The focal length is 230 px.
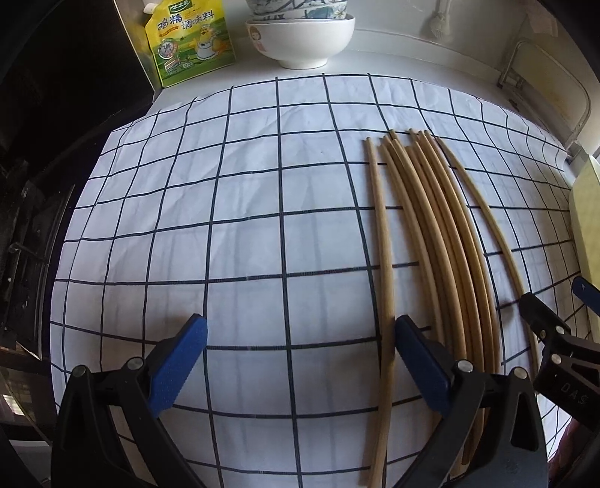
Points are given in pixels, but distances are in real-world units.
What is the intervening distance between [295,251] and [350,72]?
0.848ft

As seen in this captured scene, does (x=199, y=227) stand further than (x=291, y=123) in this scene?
No

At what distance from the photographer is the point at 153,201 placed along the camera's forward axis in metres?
0.156

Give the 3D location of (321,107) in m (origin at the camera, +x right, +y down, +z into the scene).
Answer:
(0.020, -0.131, 0.179)

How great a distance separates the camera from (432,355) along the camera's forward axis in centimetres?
7.1

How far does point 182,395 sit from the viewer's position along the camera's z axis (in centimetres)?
10.3

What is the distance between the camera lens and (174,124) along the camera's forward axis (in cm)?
18.6

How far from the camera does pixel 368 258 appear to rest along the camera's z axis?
12.8 cm

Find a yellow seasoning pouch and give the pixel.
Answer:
[188,41]

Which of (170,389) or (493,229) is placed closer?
(170,389)

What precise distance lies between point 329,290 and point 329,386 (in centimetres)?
5.2

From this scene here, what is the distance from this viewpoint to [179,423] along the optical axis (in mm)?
95

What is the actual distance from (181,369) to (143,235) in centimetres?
11.3

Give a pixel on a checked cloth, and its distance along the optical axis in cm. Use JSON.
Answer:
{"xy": [244, 263], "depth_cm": 13.2}

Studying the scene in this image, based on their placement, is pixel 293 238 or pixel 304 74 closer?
pixel 293 238

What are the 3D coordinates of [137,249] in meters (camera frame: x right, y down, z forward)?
(-0.120, -0.002, 0.140)

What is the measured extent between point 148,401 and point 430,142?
0.240 meters

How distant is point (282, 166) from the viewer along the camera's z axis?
157 mm

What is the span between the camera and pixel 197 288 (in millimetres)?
127
